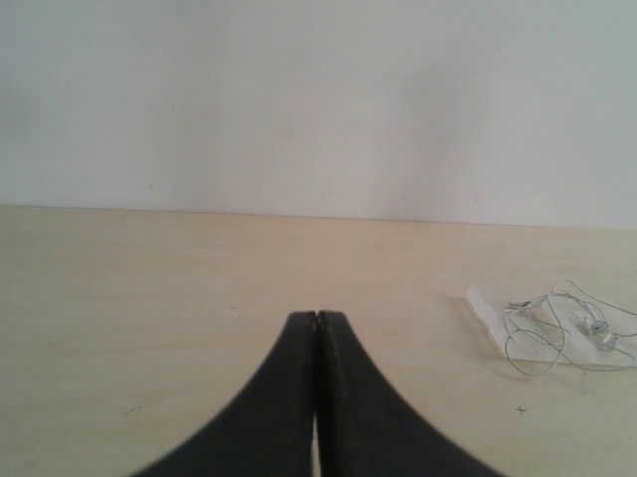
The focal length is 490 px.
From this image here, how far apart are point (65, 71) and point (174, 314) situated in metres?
0.328

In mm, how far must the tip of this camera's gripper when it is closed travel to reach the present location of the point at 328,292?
435

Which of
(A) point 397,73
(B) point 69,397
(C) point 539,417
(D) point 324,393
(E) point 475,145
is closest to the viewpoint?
(D) point 324,393

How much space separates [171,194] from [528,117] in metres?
0.539

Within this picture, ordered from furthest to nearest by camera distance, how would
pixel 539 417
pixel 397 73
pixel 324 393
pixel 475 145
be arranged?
1. pixel 475 145
2. pixel 397 73
3. pixel 539 417
4. pixel 324 393

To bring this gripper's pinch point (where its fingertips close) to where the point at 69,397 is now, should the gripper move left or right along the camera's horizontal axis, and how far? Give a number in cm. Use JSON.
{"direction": "left", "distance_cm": 18.6}

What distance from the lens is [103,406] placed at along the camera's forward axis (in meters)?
0.364

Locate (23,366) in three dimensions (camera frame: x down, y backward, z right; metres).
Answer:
(0.119, -0.391, -0.232)

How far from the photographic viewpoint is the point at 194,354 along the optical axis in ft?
1.409

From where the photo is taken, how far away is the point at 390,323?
514 mm

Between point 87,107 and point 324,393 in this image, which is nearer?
point 324,393

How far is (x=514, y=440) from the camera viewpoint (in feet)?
1.282

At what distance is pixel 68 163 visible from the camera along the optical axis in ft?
2.066

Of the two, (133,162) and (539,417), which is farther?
(133,162)

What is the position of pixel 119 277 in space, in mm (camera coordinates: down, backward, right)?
(65, -522, -208)

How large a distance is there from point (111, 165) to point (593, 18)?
2.284ft

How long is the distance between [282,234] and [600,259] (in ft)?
1.585

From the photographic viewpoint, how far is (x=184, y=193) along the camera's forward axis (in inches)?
26.74

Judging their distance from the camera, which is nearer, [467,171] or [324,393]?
[324,393]

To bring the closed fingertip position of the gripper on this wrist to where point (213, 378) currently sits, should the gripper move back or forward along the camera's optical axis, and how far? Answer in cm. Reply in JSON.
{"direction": "forward", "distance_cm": 28.7}

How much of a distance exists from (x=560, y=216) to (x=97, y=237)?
73.0 cm

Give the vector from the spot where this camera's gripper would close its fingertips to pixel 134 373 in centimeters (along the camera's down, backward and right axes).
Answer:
(9.5, -28.1, -14.9)

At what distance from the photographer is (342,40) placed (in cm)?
63.3

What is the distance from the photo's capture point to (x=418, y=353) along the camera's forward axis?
0.473 metres

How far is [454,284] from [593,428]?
0.737ft

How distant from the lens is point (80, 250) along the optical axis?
22.10 inches

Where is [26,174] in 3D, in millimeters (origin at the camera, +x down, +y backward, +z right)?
(-53, -625, -367)
